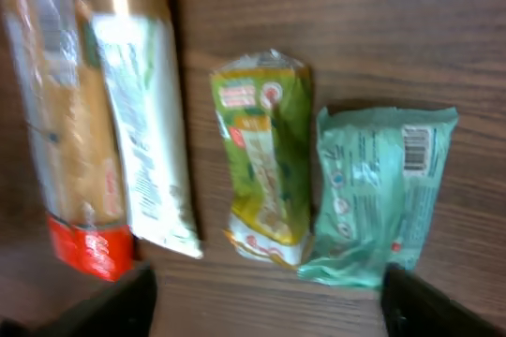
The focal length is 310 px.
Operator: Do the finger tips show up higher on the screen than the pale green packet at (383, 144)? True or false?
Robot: false
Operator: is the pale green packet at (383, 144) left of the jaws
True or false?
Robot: false
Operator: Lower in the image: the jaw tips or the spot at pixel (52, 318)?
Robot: the spot at pixel (52, 318)
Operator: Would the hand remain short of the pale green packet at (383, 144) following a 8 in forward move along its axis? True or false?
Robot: false
